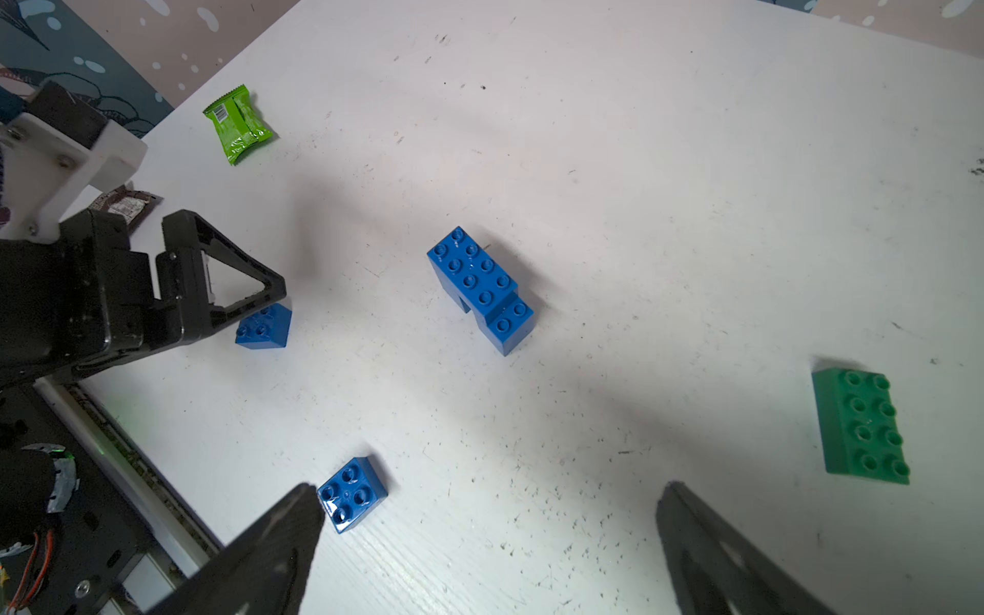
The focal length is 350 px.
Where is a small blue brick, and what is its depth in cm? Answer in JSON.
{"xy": [353, 492], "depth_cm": 23.2}
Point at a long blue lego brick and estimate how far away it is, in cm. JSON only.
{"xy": [476, 283], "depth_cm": 23.7}
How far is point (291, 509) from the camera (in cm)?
8.3
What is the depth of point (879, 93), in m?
0.337
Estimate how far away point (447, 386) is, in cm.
27.2
